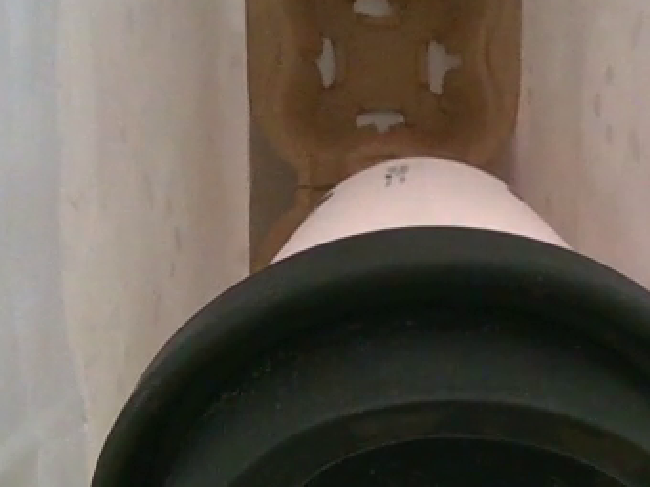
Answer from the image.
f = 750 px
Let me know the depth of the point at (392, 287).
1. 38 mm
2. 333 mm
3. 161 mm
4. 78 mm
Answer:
4
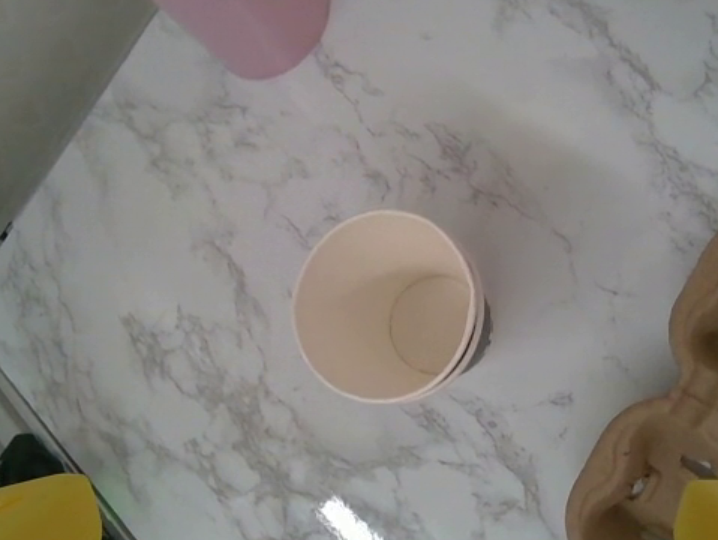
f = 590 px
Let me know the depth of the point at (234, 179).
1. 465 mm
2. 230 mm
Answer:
1
